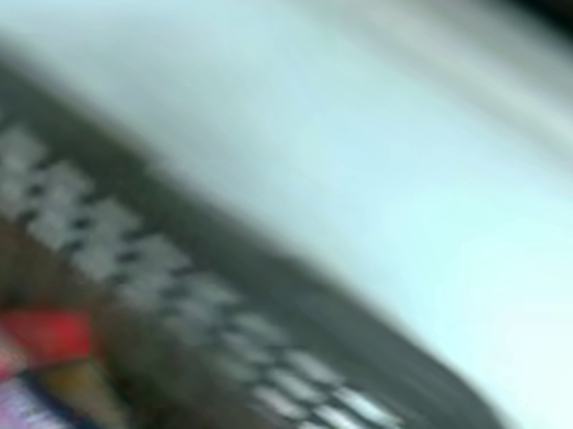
Check whether pixel (115, 350) lies at a greater depth than pixel (469, 402). (Y/N)
Y
Tell me the distance between the camera and pixel (4, 76). Use mm.
Estimated at 350 mm.
For this image, is pixel (308, 159) less than 200 mm away from the camera? (Y/N)
N
